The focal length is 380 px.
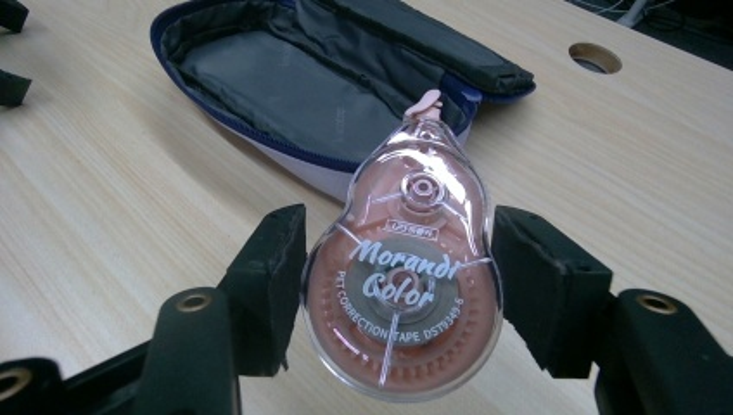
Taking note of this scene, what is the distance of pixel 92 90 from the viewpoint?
27.5 cm

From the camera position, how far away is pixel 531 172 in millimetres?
261

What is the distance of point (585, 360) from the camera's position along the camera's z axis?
2.97 inches

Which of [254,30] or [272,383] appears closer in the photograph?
[272,383]

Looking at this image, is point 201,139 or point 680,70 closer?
point 201,139

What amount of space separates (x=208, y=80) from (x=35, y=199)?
12.8 centimetres

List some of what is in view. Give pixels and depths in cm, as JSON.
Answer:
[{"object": "correction tape dispenser", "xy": [407, 286], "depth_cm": 8.4}]

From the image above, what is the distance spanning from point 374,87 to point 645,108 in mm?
229

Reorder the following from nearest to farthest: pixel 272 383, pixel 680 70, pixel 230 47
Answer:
pixel 272 383 < pixel 230 47 < pixel 680 70

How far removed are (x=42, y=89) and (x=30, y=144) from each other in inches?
2.24

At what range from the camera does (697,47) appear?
5.694ft

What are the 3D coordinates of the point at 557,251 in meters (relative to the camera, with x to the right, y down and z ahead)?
(0.039, 0.009, 0.076)

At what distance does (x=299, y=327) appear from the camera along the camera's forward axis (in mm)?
189

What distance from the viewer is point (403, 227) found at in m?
0.089

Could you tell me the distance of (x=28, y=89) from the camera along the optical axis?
0.835 feet

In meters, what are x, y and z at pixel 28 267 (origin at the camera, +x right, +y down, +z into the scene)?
(-0.177, 0.032, 0.196)

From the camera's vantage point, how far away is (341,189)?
20.7 centimetres

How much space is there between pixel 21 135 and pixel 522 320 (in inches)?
12.41
